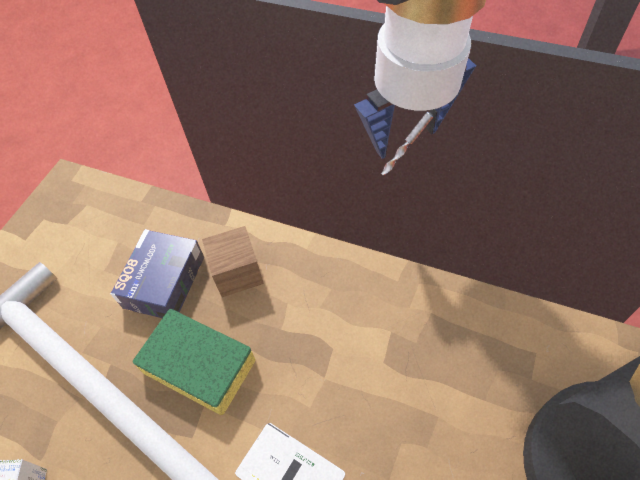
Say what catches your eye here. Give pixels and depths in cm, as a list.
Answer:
- cube [232,261]: 55.4 cm
- card [284,460]: 48.9 cm

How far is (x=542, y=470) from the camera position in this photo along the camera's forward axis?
17.35 inches

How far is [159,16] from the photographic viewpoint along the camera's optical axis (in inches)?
31.00

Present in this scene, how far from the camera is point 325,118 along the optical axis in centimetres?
83.2

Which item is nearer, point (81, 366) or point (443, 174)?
point (81, 366)

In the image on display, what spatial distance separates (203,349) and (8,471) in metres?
0.188

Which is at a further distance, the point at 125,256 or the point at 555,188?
the point at 555,188

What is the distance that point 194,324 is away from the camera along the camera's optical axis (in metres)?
0.534

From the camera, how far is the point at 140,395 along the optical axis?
53.1cm

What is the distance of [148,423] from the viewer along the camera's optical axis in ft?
1.618

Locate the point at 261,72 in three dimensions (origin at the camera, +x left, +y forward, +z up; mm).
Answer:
(88, 803, 251)

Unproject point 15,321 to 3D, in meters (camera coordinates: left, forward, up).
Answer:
(0.317, 0.557, -0.085)

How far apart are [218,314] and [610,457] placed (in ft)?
1.247

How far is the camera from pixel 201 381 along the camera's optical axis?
502 millimetres

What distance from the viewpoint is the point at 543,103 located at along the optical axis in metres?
0.665

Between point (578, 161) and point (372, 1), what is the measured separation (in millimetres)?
1394

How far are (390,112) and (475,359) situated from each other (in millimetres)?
255

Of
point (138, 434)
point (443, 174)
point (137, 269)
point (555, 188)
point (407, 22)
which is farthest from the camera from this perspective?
point (443, 174)
